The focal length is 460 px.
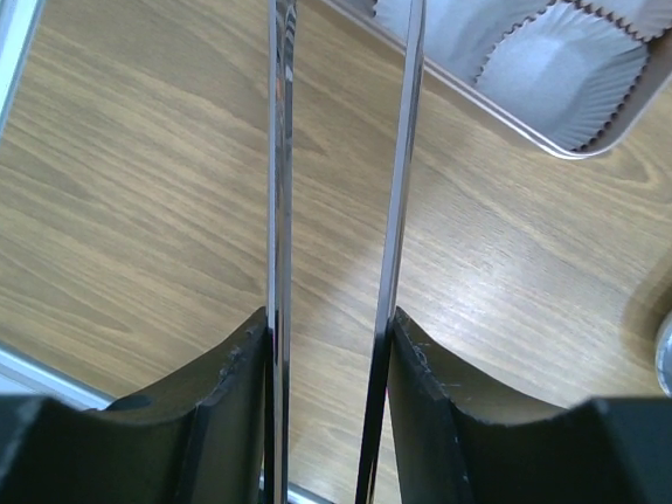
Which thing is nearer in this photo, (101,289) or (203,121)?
(203,121)

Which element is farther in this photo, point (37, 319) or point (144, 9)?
point (37, 319)

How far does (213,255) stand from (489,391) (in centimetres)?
22.6

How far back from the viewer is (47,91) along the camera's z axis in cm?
25.4

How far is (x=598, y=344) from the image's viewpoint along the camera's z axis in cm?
28.9

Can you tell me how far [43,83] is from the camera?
253mm

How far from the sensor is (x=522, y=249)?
272 mm

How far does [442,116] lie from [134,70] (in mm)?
170

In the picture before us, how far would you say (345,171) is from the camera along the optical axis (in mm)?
262

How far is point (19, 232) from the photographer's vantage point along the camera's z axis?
0.915 feet

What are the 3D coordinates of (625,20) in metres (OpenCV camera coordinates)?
(0.131, -0.105, 0.207)

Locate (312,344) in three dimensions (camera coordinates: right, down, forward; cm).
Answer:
(-1.5, 6.0, 29.5)

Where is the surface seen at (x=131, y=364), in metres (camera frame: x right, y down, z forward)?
(-0.138, 0.076, 0.304)

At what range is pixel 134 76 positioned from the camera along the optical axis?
250 millimetres

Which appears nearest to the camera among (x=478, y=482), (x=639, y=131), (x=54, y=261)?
(x=478, y=482)

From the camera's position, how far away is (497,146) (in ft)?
0.84

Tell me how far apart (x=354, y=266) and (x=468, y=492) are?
21.9 cm

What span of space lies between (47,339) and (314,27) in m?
0.26

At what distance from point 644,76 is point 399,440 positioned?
0.674 ft

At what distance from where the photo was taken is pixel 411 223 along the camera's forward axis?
0.884 ft

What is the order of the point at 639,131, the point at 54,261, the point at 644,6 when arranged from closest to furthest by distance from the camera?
the point at 644,6
the point at 639,131
the point at 54,261

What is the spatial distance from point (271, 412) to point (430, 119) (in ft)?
0.60
